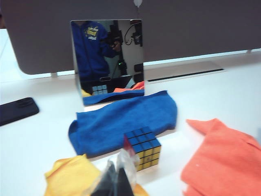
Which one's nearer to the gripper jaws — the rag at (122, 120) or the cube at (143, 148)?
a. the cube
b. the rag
a
